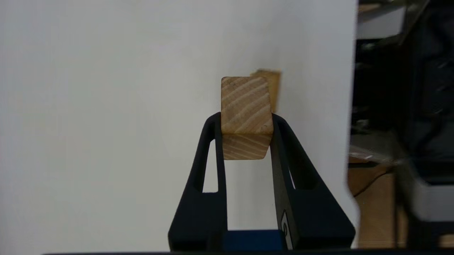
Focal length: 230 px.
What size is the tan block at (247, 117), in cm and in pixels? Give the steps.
True span ~ 4.8 cm
Edges: (247, 77), (247, 159)
Span in pixels = 159 - 77 = 82 px
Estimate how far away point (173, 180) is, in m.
0.345
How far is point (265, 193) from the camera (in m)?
0.349
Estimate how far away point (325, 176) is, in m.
0.344
